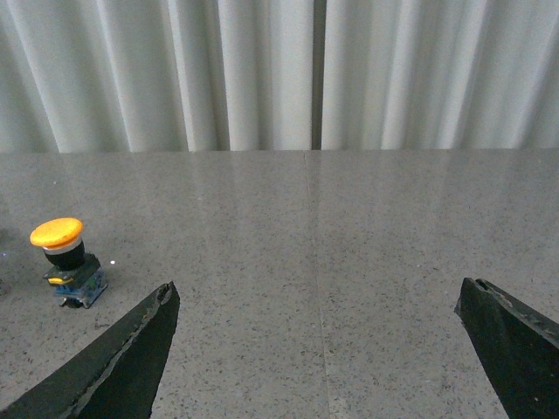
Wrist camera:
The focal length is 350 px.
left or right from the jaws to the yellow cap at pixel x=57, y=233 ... left
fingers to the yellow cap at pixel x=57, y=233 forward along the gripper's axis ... 157 millimetres
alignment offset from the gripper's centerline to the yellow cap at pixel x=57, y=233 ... left by 189 millimetres; down by 84 millimetres
